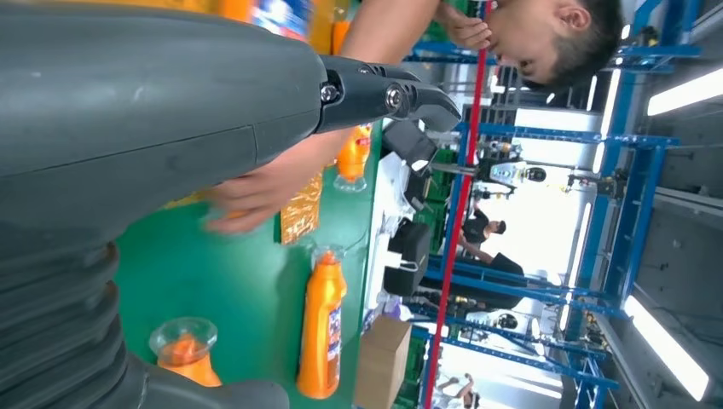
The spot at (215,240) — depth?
The estimated depth of the spot at (215,240) from the camera is 455 mm.
